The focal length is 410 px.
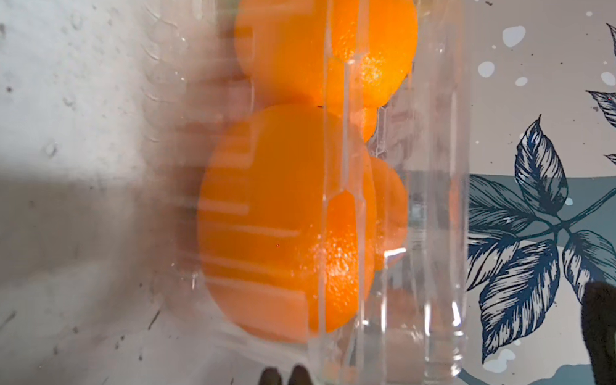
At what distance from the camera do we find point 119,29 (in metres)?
0.102

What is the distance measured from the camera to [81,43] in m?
0.089

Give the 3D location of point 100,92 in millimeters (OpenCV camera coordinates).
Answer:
(-51, -23, 97)

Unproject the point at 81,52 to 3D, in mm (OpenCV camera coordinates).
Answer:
(-52, -30, 89)

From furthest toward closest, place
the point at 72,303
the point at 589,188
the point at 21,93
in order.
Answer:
the point at 589,188, the point at 72,303, the point at 21,93

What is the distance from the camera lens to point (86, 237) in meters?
0.100

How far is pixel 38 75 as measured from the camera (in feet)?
0.260

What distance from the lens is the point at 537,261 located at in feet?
2.017

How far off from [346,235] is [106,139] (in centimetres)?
6.8

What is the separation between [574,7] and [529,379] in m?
0.504

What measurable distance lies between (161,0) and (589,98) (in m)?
0.658

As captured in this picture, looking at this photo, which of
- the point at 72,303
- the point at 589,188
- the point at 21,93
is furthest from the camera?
the point at 589,188

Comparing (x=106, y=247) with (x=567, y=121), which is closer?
(x=106, y=247)

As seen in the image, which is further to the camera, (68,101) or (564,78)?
(564,78)

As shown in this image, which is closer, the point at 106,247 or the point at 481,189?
the point at 106,247

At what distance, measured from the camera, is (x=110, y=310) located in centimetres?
11.3

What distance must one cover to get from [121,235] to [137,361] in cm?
4.0

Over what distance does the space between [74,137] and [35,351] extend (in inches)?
1.74

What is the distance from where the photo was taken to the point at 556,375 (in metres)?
0.610

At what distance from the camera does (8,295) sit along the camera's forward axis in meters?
0.081

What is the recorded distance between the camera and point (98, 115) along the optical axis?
3.86 inches

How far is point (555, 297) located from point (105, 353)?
638 millimetres

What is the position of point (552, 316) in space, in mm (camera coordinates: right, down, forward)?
(331, 155, 610)
